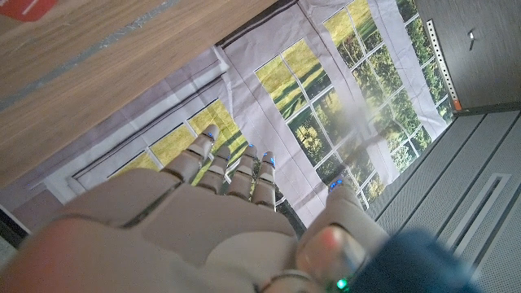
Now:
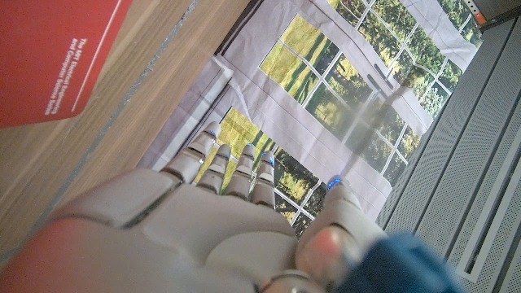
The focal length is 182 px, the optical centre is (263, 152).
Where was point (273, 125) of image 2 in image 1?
[253, 130]
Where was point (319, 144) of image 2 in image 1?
[292, 162]
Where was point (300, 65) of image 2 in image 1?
[293, 84]
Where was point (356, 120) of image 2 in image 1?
[331, 151]
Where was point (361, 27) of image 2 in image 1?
[355, 71]
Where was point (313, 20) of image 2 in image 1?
[314, 49]
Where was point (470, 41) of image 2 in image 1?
[443, 117]
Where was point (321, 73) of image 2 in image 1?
[310, 98]
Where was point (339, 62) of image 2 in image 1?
[328, 94]
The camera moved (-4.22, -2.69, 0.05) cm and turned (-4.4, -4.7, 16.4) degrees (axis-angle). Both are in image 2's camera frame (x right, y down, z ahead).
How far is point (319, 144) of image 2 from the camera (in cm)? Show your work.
Match in image 1: (292, 162)
Lens distortion: small
With the camera's turn undone = (292, 162) rotated by (4.4, 4.7, -16.4) degrees = (307, 137)
Parallax in x = 307 - 319 = -12 px
Pixels from centre = 307 - 263 = 44 px
Depth = (focal length * move right - pixels from centre * move ahead) / parallax = (182 * (-4.22) - 44 * 0.05) / (-12) = (-768.04 - 2.2) / (-12) = -770.24 / (-12) = 64.2 cm
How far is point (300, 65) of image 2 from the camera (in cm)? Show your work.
Match in image 1: (293, 84)
Lens distortion: small, but non-square pixels can throw off triangulation
Depth by eye ~ 61.2 cm
